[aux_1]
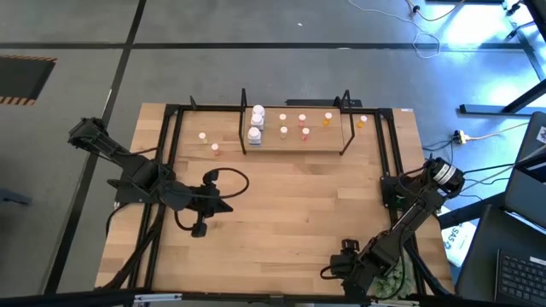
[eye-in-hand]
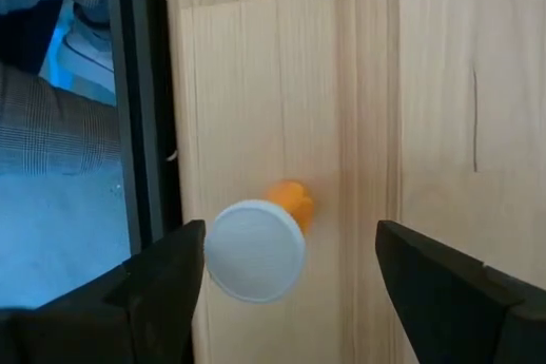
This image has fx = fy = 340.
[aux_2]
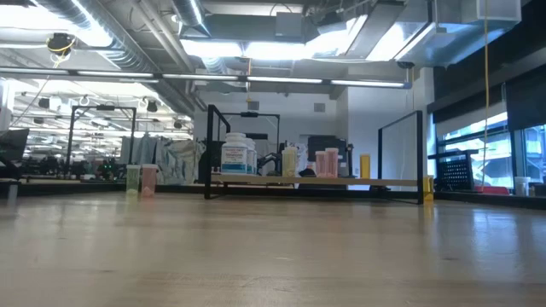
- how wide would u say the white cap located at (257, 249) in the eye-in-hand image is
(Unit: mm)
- approx. 26 millimeters
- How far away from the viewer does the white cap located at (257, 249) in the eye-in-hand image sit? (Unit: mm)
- approx. 91 millimeters
